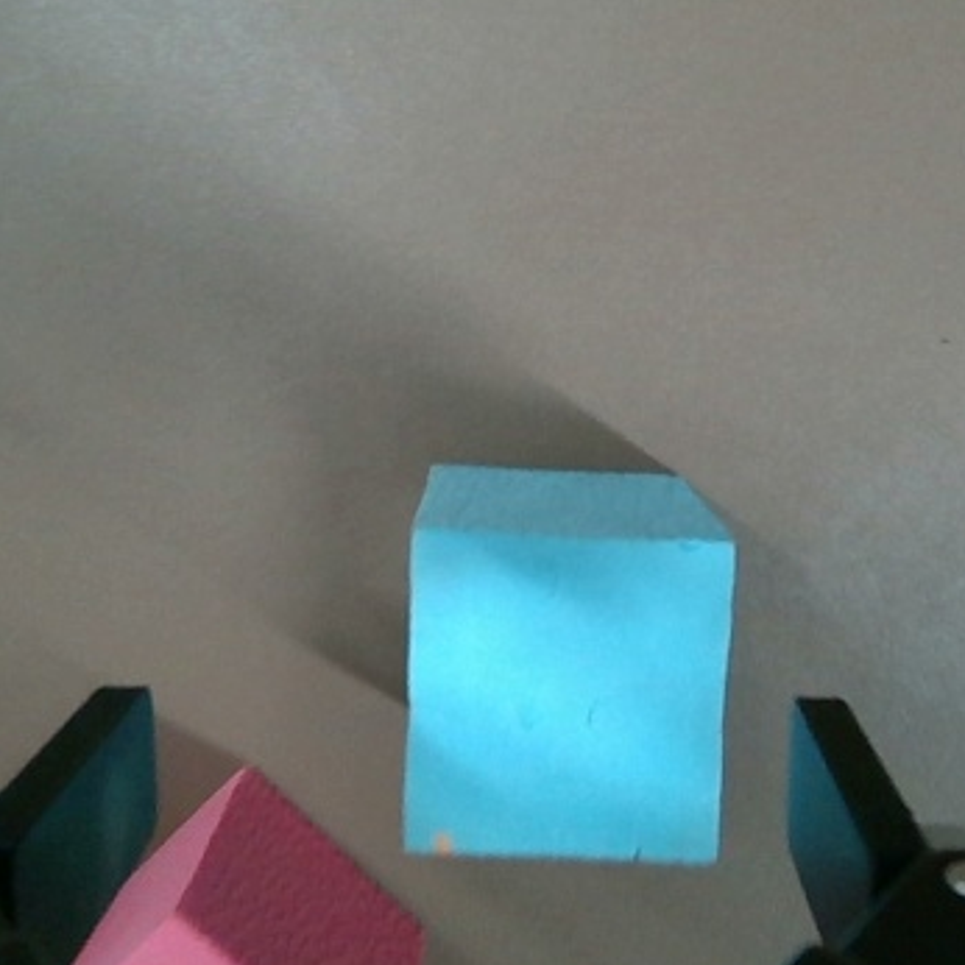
Which way to the light blue block seen at 567,589 from the tool tip, left or right? Use a full sentence.
=> Relative to my fingers, the light blue block seen at 567,589 is on my right.
Along the approach direction, how far must the gripper still advance to reach the light blue block seen at 567,589? Use a full sentence.
=> Ignoring sideways offset, the light blue block seen at 567,589 is ahead of the fingertips along the gripper's pointing direction by 0.032 m.
Tell me if the tool tip is pointed at the pink block seen at 249,905 with no more than 0.03 m of miss. Write 1 for yes and 0 for no.
=> 0
What forward distance along the gripper's pointing direction separates the fingertips from the pink block seen at 249,905? Use a full sentence.
=> Looking down the gripper's axis, the fingertips are behind the pink block seen at 249,905 by 0.050 m.
